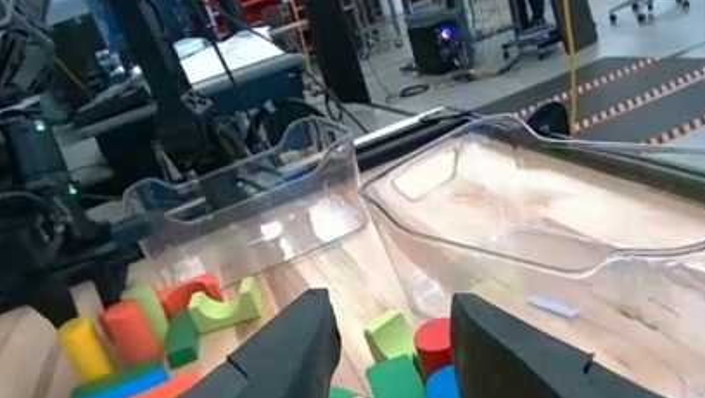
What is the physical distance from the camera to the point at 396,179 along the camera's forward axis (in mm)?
726

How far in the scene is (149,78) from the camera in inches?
26.92

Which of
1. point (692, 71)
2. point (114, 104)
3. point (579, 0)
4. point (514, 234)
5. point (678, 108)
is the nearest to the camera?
point (514, 234)

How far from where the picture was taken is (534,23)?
189.16 inches

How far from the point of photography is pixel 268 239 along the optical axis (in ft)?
1.970

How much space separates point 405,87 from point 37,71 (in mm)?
4546

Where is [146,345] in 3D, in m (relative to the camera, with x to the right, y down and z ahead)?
(-0.179, 0.127, 0.474)

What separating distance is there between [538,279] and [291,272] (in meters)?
0.311

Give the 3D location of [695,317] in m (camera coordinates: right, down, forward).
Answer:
(0.196, 0.068, 0.317)

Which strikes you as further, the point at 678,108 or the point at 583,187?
the point at 678,108

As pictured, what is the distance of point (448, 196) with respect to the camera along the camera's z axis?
0.642 metres

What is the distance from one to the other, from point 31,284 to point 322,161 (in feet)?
0.976

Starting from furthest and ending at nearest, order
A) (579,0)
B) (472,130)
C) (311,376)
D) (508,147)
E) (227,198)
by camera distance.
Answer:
(579,0)
(472,130)
(508,147)
(227,198)
(311,376)

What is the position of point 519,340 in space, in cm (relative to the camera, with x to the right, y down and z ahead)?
(2.4, 2.1, 8.1)

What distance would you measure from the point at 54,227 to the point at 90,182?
67.0 cm

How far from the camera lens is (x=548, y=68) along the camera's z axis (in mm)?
4475

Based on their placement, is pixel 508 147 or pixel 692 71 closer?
pixel 508 147

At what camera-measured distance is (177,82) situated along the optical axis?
27.08 inches

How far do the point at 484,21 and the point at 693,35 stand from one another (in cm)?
162.1

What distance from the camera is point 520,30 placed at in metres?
4.817

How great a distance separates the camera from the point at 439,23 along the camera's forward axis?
471.9 centimetres

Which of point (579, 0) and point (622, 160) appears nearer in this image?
point (622, 160)

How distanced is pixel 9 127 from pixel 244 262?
254 mm
